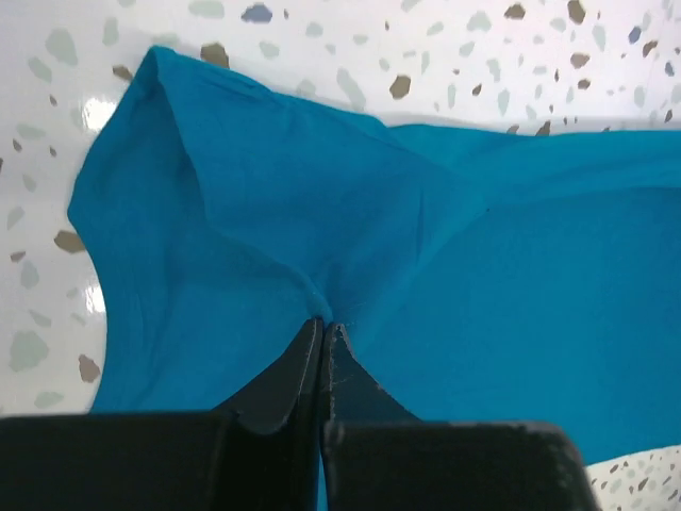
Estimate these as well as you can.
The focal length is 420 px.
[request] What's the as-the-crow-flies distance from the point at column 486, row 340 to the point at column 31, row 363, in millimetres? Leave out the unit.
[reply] 355
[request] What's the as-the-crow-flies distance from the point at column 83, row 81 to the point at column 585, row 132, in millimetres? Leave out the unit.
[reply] 386
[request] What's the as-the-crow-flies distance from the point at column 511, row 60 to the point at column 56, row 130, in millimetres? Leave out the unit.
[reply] 328
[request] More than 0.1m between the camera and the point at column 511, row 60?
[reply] yes
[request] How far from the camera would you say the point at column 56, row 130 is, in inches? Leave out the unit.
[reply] 9.6
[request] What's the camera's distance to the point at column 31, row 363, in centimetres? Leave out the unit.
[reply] 26.5
